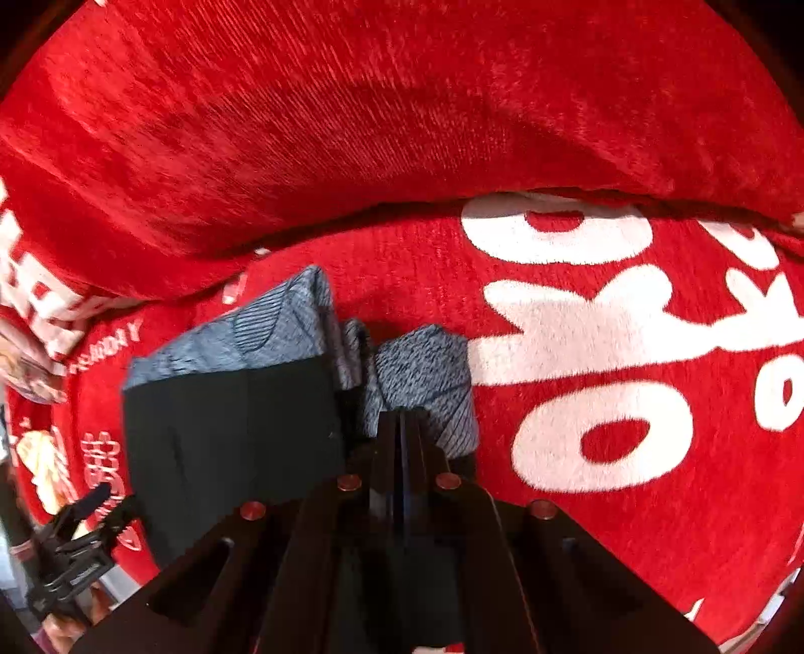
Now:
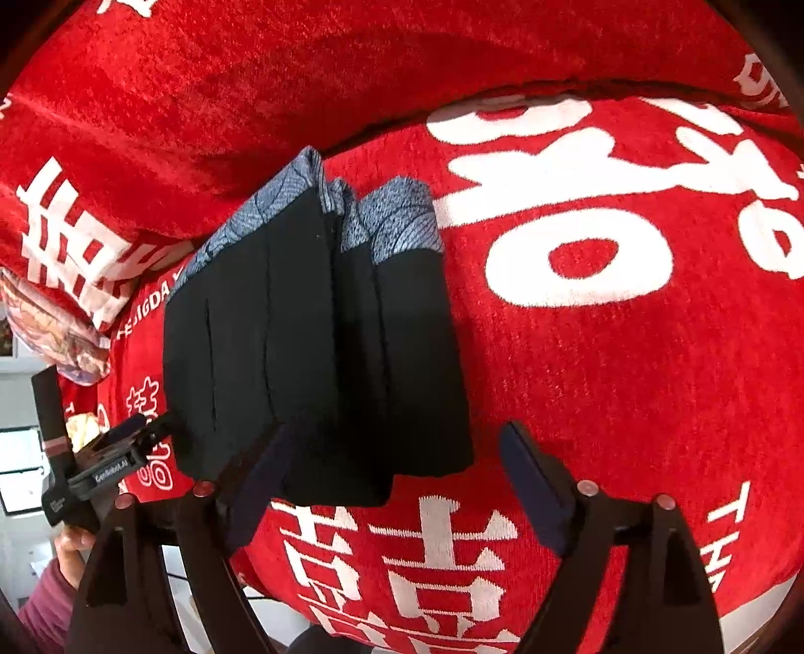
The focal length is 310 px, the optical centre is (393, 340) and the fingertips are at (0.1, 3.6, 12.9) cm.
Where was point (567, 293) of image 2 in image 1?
[590, 478]
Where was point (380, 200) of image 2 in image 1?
[411, 374]
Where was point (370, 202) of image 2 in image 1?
[396, 369]
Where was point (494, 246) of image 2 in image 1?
[527, 419]
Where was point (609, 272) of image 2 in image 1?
[634, 456]
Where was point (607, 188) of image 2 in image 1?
[655, 355]
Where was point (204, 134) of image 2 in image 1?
[161, 194]
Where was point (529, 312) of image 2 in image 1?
[548, 497]
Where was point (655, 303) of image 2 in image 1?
[665, 484]
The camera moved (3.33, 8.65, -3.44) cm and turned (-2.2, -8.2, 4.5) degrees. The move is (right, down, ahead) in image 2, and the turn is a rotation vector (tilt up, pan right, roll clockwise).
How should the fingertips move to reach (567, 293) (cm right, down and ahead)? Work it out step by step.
Match in image 1: (590, 478)
Lens distortion: too large to triangulate
Estimated depth: about 15.0 cm
Right of the camera: about 9.6 cm
Down from the camera: about -2.6 cm
From the fingertips = (right, down, depth) - fingertips = (9.6, -2.6, 15.0) - (0.1, 3.6, 12.9) = (9.5, -6.2, 2.1) cm
Would the fingertips close on that exact spot? no
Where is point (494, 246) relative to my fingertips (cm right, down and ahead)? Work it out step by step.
Match in image 1: (527, 419)
Lens distortion: too large to triangulate
Estimated depth: about 17.3 cm
Right of the camera: about 6.1 cm
Down from the camera: about -5.7 cm
From the fingertips = (right, down, depth) - fingertips = (6.1, -5.7, 17.3) - (0.1, 3.6, 12.9) = (6.0, -9.3, 4.4) cm
Would the fingertips close on that exact spot? no
